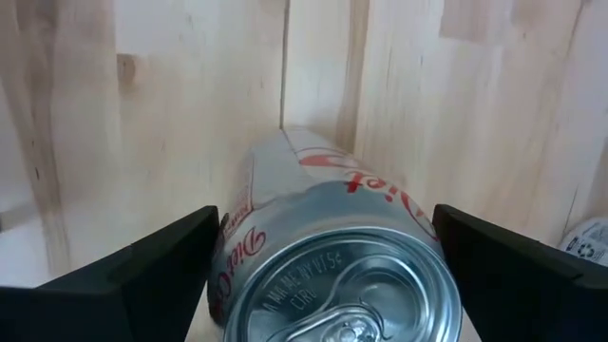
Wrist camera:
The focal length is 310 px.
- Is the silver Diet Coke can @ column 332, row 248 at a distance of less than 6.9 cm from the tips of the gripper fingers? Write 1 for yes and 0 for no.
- 1
